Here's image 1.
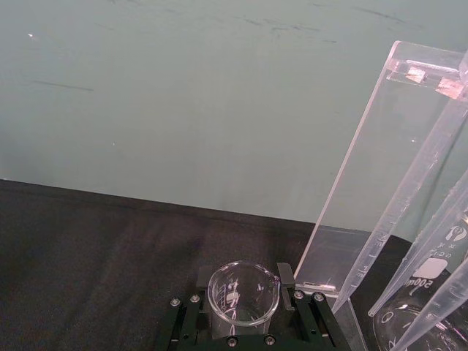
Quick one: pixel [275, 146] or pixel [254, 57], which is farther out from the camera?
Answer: Pixel [275, 146].
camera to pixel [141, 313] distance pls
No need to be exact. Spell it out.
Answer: Twenty centimetres.
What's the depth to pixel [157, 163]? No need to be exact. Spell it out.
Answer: Seventy centimetres.
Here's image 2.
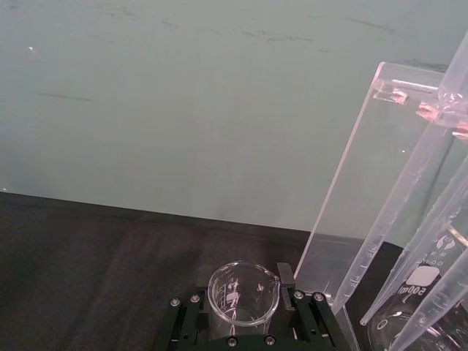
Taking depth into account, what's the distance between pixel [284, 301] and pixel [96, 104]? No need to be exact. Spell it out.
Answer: Sixty-one centimetres.
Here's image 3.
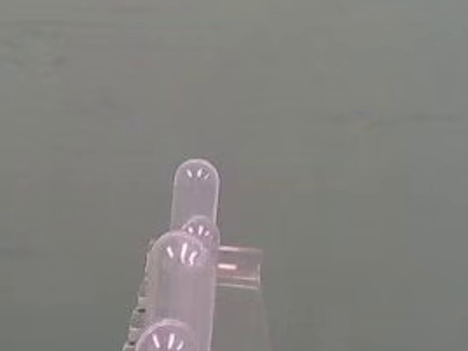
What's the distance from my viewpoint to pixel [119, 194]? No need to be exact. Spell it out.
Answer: Seventy-three centimetres.
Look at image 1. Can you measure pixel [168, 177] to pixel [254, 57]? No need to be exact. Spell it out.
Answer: Thirty-five centimetres.
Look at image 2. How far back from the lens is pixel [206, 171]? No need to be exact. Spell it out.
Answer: Seventy-one centimetres.
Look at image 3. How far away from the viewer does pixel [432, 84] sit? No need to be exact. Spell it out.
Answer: Seventy centimetres.
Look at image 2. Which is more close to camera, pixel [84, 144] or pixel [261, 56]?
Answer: Pixel [261, 56].
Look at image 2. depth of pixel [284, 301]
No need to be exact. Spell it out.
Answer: Fourteen centimetres.
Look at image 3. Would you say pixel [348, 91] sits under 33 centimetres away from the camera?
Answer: No.
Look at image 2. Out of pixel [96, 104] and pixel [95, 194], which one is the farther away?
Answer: Pixel [95, 194].
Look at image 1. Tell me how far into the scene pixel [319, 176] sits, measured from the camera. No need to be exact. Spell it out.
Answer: Seventy-one centimetres.
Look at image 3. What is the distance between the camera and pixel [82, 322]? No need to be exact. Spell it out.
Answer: Seventy-eight centimetres.
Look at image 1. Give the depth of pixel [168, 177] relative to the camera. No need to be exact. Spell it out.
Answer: Seventy-three centimetres.
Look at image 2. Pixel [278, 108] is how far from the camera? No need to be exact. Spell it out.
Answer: Sixty-one centimetres.
